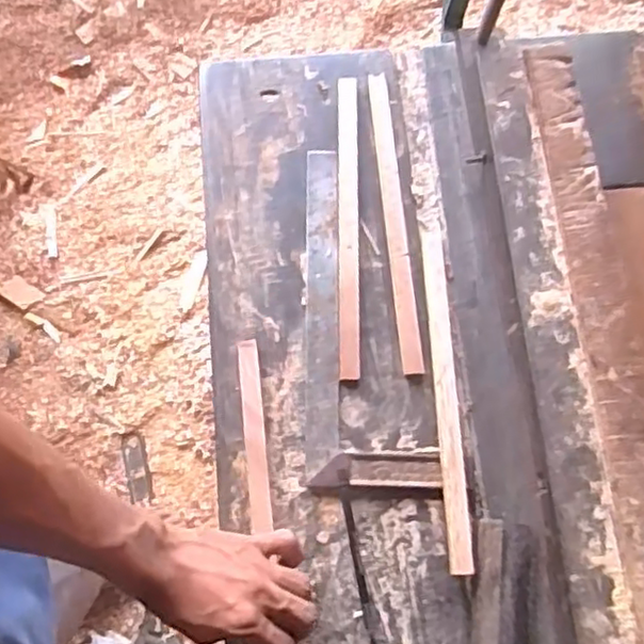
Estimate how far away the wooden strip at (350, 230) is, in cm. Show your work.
Edges: (350, 76), (348, 383)
Physical span ~ 27.2 cm
Apparent span = sqrt((350 - 348)**2 + (383 - 76)**2) = 307 px
Focal length ~ 720 px
Depth = focal length * physical span / apparent span = 720 * 27.2 / 307 = 63.8 cm
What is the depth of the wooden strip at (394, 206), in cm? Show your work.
Edges: (375, 75), (413, 377)
Physical span ~ 27.0 cm
Apparent span = sqrt((413 - 375)**2 + (377 - 75)**2) = 304 px
Depth = focal length * physical span / apparent span = 720 * 27.0 / 304 = 63.9 cm
